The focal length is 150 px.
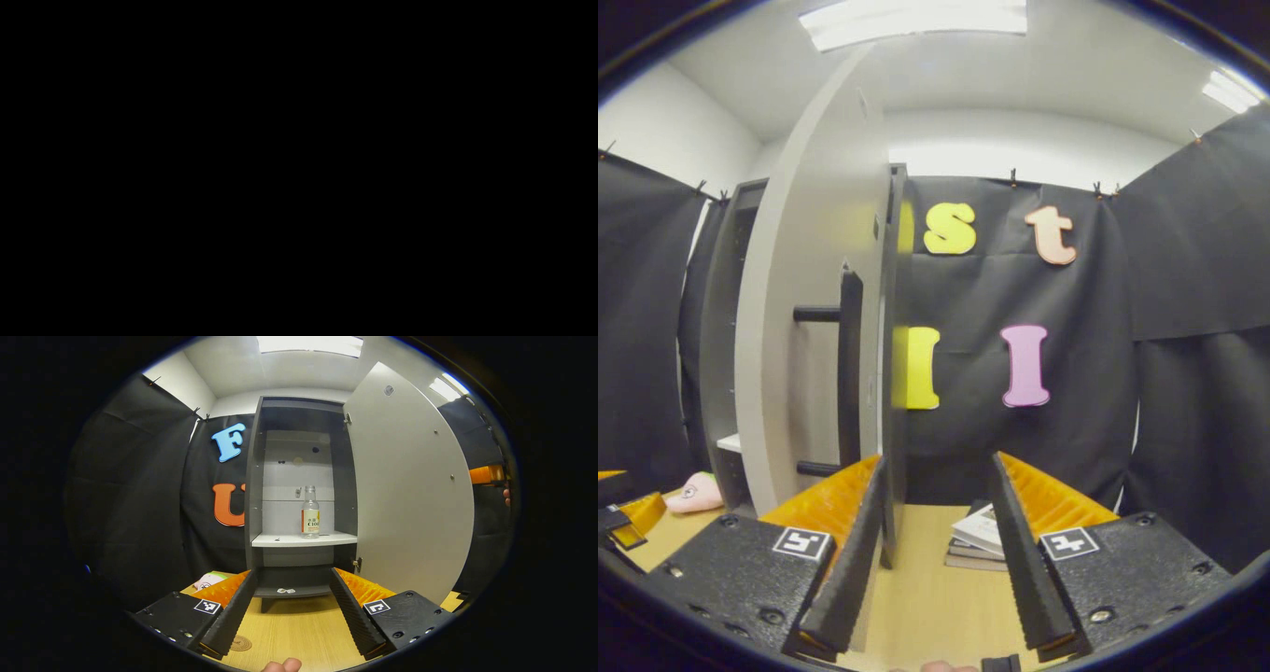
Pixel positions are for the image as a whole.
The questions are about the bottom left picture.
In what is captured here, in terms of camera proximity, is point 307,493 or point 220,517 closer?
point 307,493

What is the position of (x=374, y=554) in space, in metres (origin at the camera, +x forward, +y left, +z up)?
(0.351, -0.211, -0.155)

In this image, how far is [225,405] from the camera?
1.291m

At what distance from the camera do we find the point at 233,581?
11.1cm

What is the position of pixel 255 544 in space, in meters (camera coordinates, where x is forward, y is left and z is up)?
(0.389, 0.116, -0.125)

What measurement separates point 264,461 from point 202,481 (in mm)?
458

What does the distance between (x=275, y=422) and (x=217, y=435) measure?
0.555m

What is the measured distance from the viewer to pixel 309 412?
489mm

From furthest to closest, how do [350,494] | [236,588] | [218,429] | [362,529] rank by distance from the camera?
[218,429] → [350,494] → [362,529] → [236,588]

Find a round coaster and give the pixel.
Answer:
[241, 643]

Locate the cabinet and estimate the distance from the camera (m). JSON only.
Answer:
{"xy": [299, 494], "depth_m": 0.690}

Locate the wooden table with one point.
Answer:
[299,630]

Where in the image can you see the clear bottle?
[310,511]

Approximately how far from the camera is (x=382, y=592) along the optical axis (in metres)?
0.084

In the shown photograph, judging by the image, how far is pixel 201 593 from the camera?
0.260ft

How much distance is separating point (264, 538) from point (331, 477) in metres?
0.459

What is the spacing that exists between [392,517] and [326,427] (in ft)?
1.906

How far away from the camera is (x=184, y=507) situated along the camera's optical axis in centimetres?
75.1

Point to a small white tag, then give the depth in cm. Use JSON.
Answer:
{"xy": [283, 591], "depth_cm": 40.6}

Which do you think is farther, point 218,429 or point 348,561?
point 218,429

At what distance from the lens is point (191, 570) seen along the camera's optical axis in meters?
0.720

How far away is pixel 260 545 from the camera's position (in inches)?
15.24
